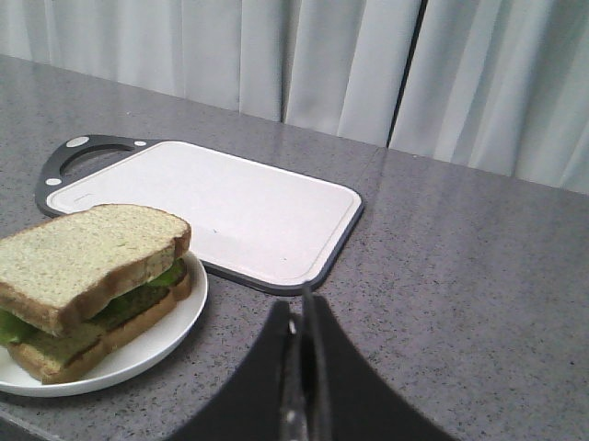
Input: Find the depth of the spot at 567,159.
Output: 27.8in.
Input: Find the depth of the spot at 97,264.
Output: 12.0in.
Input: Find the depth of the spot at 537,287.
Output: 18.4in.
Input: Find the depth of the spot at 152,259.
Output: 12.6in.
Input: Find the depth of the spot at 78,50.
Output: 36.3in.
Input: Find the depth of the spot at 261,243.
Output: 18.2in.
